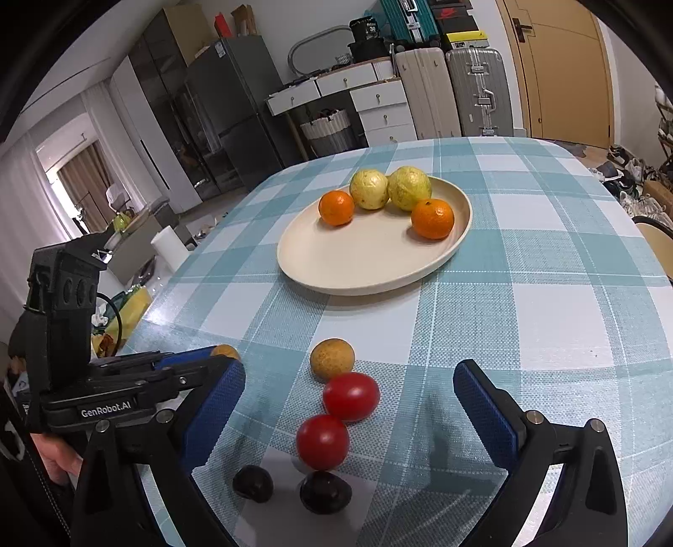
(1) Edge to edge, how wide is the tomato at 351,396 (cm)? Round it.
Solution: about 3 cm
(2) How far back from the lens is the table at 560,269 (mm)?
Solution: about 160 mm
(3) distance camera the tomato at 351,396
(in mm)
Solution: about 129 mm
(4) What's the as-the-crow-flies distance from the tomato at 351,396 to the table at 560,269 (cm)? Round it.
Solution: about 19 cm
